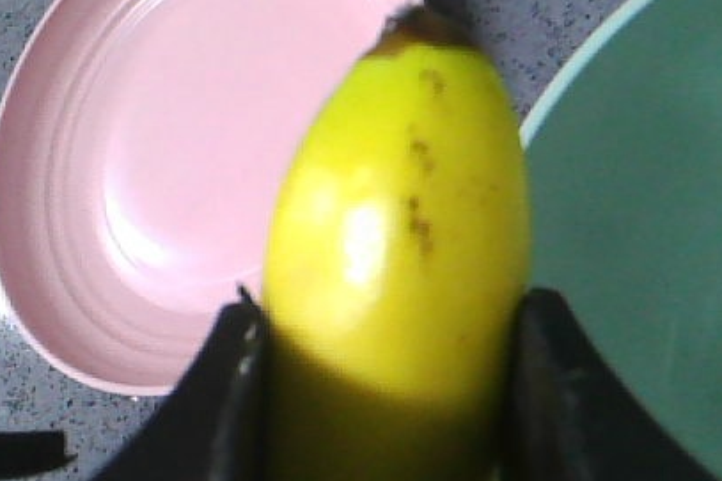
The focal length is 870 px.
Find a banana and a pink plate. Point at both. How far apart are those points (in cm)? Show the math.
Banana: at (396, 256), depth ≈ 9.1 cm
Pink plate: at (172, 78), depth ≈ 36.1 cm
Gap across the image ≈ 8.6 cm
Depth gap = 36.1 - 9.1 = 27.0 cm
Distance = √(gap across the image² + depth gap²) = √(8.6² + 27.0²) = 28.3 cm
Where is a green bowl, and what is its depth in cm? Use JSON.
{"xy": [721, 144], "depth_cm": 20.5}
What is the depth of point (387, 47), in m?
0.103
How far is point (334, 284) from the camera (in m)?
0.092
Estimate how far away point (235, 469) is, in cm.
7.7
